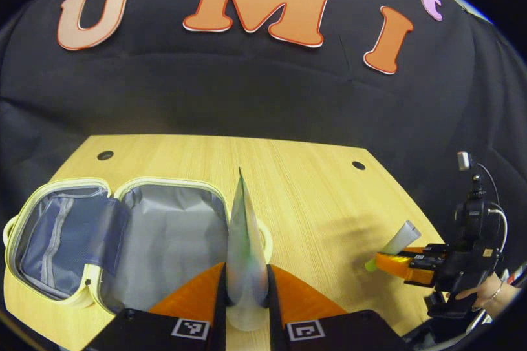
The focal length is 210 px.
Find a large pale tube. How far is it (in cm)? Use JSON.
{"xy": [244, 245], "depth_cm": 11.1}
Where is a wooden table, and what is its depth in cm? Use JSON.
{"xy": [301, 200], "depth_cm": 49.9}
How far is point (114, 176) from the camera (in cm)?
47.9
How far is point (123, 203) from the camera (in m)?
0.35
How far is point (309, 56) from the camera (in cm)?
47.3
